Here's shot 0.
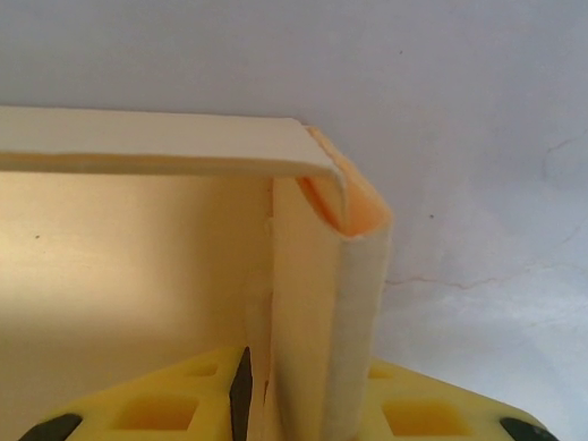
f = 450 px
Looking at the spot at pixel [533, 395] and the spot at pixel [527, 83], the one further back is the spot at pixel [533, 395].
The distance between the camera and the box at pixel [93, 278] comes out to 0.089 m.
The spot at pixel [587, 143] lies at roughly 0.090 m from the camera.
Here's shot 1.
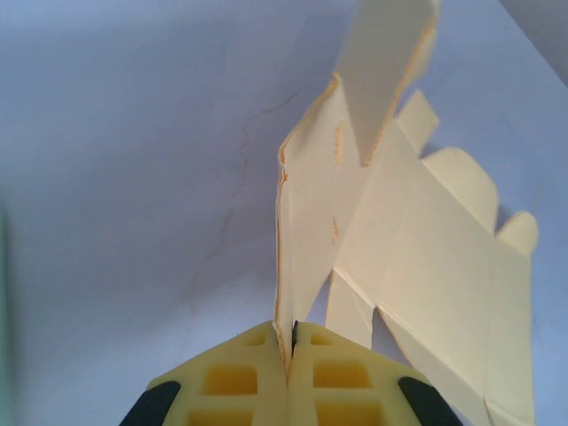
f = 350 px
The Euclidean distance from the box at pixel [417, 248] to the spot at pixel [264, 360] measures 0.215 m.
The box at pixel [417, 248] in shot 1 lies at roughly 0.260 m from the camera.
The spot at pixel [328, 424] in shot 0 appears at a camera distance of 0.061 m.
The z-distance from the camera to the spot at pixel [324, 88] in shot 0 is 0.078 m.
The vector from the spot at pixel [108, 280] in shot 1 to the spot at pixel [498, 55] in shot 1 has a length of 0.503 m.
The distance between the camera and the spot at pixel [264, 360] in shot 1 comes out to 0.071 m.
